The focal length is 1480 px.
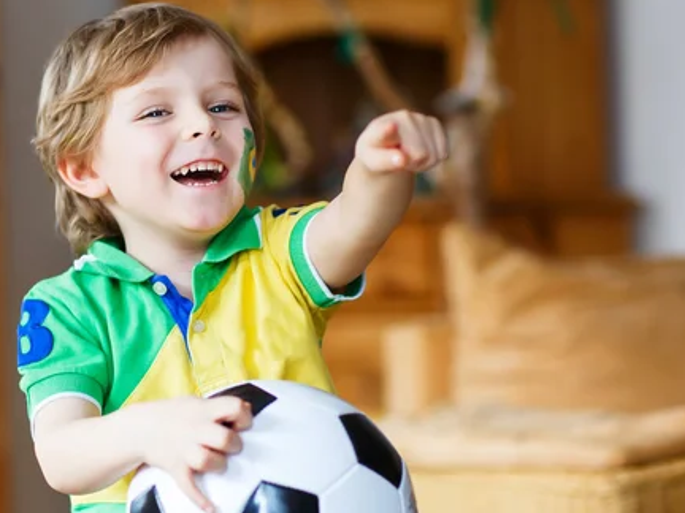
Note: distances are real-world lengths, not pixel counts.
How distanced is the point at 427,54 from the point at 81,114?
3.07 metres

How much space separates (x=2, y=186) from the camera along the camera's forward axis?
3753 mm

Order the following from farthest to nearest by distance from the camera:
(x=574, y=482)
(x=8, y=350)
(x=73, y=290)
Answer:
(x=8, y=350), (x=574, y=482), (x=73, y=290)

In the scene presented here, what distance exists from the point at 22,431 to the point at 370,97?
52.1 inches

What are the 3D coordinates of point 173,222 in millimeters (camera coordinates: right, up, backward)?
(-140, 28, -1229)

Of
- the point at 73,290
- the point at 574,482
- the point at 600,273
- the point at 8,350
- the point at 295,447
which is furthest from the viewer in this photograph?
the point at 8,350

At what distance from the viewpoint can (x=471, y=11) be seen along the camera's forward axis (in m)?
3.61

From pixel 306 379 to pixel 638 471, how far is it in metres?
0.52

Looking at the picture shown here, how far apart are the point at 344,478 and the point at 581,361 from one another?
4.59ft

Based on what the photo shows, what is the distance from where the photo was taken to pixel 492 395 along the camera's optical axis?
2461mm

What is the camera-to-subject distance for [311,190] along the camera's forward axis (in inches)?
156

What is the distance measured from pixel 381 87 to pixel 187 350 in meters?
2.32

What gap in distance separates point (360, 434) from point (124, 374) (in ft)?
0.79

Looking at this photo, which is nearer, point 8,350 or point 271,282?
point 271,282

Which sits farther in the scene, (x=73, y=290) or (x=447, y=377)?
(x=447, y=377)

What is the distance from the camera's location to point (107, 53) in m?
1.23

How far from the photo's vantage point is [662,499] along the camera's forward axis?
163 cm

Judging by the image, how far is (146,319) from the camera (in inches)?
49.3

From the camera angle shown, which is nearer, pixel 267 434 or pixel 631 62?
pixel 267 434

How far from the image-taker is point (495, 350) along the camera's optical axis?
248cm

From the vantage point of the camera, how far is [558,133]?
12.5ft

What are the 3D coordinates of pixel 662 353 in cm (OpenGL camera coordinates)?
(52, -16, -241)

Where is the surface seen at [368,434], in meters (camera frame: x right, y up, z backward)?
(0.02, -0.13, -1.10)
